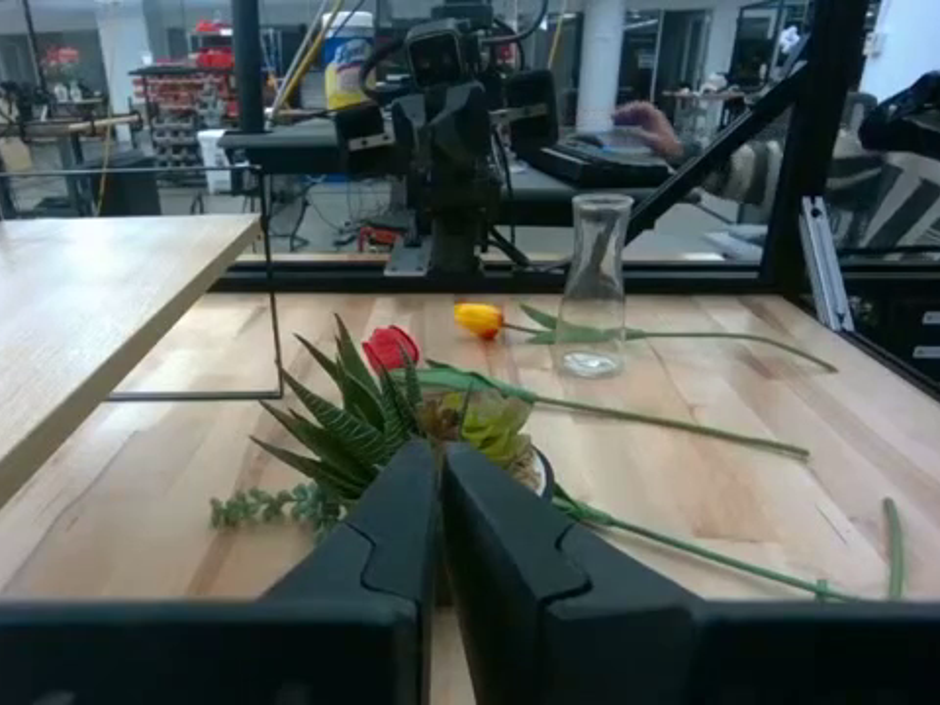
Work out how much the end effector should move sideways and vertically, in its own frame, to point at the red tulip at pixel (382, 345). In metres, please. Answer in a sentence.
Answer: You'd move 0.01 m left and 0.12 m down.
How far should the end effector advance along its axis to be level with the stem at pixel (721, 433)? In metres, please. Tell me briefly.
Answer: About 0.32 m.
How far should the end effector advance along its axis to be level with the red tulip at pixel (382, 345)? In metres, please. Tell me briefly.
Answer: About 0.43 m.
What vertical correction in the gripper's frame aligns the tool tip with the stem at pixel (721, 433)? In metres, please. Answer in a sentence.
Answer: You'd move 0.16 m down.
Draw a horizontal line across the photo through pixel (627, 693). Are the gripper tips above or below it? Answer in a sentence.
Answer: The gripper tips appear above pixel (627, 693) in the photo.
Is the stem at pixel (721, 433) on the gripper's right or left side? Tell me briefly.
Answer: Right!
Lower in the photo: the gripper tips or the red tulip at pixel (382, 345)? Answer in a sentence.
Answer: The gripper tips are lower in the photo.
